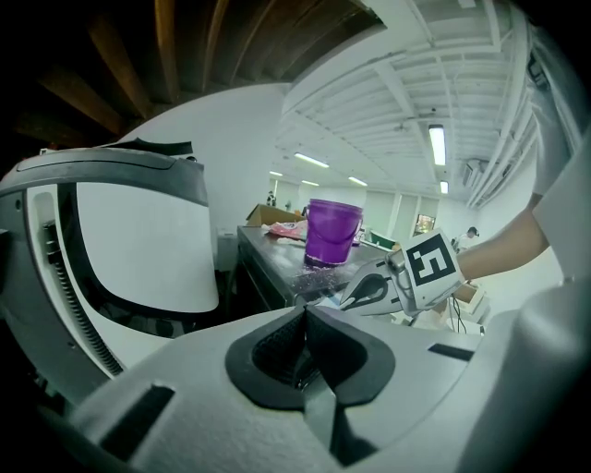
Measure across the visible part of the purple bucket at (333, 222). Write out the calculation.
Physical size ≈ 12.7 cm
Edges: (308, 230), (354, 235)
Apparent size = √((354 − 308)² + (235 − 230)²) = 46 px
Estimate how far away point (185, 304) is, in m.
0.24
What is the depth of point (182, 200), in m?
0.21
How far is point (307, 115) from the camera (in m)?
2.02
